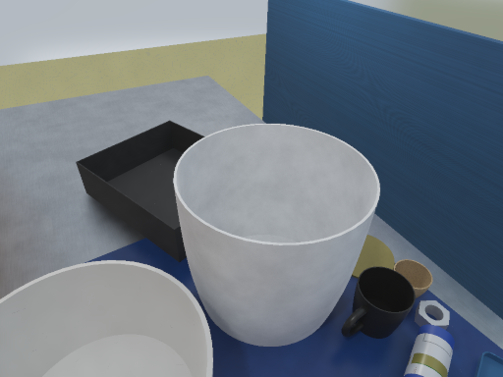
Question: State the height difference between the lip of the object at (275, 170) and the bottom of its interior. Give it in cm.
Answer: 20.9 centimetres

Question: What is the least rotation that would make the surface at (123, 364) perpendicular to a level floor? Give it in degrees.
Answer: 90°

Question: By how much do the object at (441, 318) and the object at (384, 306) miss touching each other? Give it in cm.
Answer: 2.5 centimetres

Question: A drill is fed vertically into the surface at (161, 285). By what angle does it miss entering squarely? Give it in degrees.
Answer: 86°

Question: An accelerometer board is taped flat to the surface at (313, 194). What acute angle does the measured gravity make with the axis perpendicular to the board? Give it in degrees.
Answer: 87°

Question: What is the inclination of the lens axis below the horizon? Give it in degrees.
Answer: 38°

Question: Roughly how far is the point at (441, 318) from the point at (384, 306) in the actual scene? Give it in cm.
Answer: 7.5 centimetres

